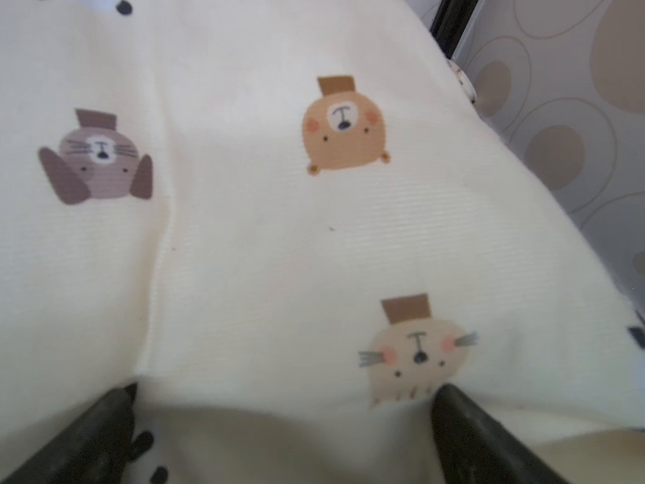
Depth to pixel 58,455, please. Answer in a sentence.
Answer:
The camera is 5.9 cm from pixel 58,455.
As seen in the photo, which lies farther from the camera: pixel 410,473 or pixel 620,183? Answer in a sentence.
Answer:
It's pixel 620,183.
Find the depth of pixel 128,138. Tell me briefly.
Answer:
Around 8.8 cm.
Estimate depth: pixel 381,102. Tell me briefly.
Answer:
Approximately 11.2 cm.
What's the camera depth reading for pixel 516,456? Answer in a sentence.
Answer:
The depth is 7.2 cm.
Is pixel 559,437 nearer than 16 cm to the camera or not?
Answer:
yes
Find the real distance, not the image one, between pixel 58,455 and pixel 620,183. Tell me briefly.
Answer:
Best guess: 38.1 cm.
